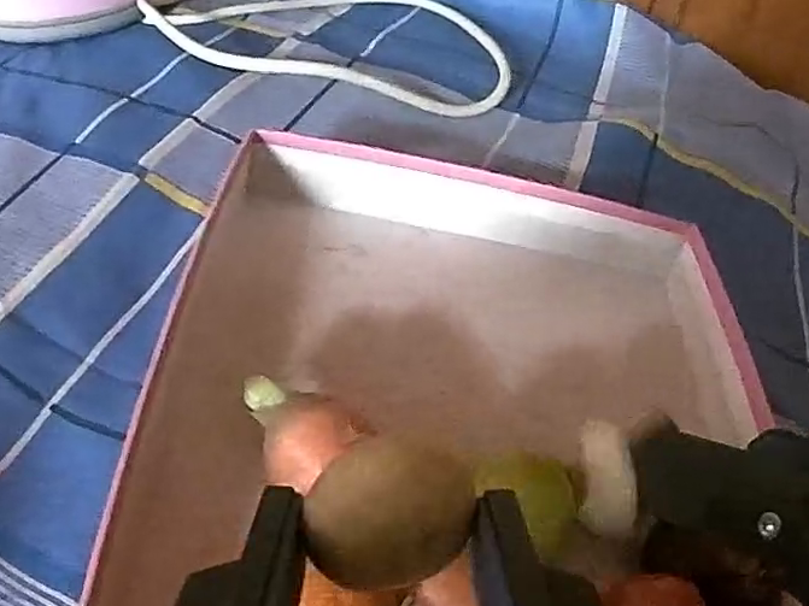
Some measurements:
(1) is the kiwi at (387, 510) more than 1cm across
Solution: yes
(2) If a person carried the kiwi to the green fruit at (541, 483), would they be moving it farther from the camera or closer to the camera?
Solution: farther
(3) To end up at the green fruit at (541, 483), should the kiwi be nudged left or right?
Solution: right
